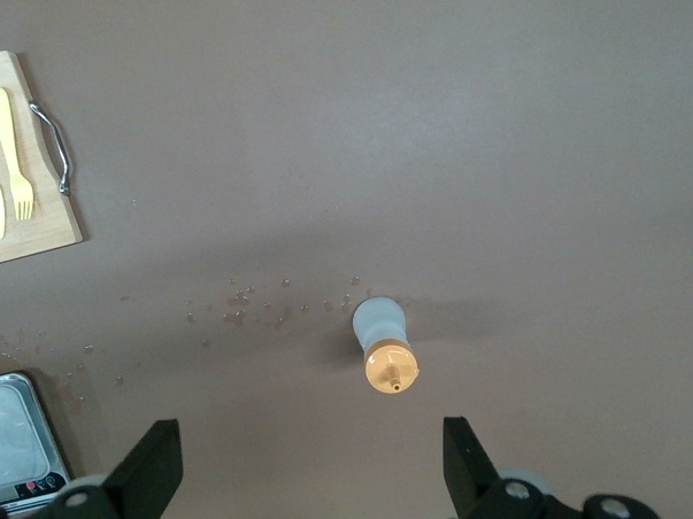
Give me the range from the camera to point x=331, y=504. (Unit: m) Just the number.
0.659
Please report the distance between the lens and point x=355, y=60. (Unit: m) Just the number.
0.546
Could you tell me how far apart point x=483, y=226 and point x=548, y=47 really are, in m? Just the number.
0.232
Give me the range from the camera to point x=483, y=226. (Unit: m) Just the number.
0.586
